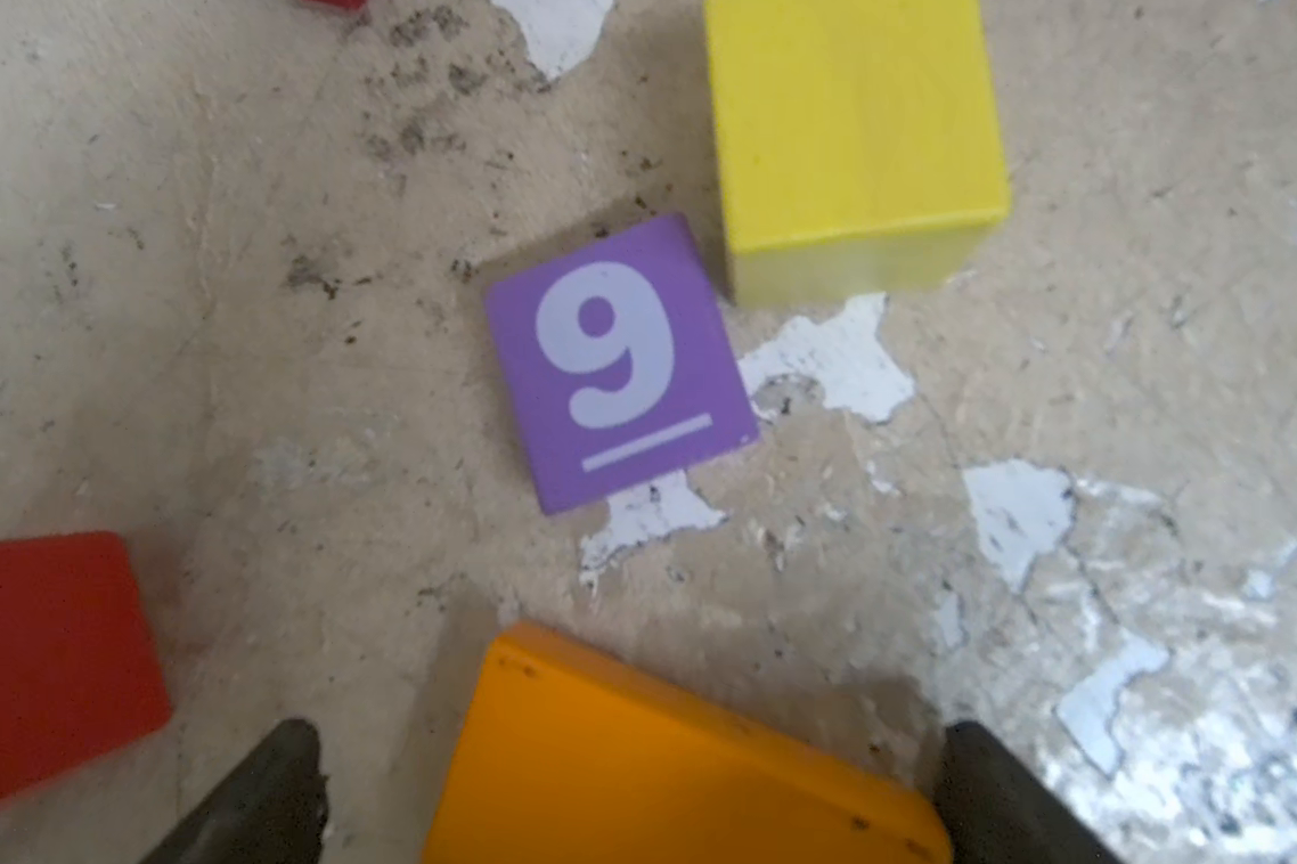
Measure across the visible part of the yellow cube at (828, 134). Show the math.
Physical size ≈ 3.0 cm
Edge pixels: (716, 152), (997, 109)
Size in pixels = √((997 − 716)² + (152 − 109)²) = 284 px
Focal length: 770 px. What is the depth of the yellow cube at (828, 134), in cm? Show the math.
Depth = focal length × physical size / size in pixels = 770 × 3.0 / 284 = 8.1 cm
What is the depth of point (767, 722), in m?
0.10
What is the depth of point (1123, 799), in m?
0.10
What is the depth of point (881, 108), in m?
0.08
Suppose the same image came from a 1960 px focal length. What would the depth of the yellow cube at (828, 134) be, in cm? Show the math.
Depth = focal length × physical size / size in pixels = 1960 × 3.0 / 284 = 20.7 cm
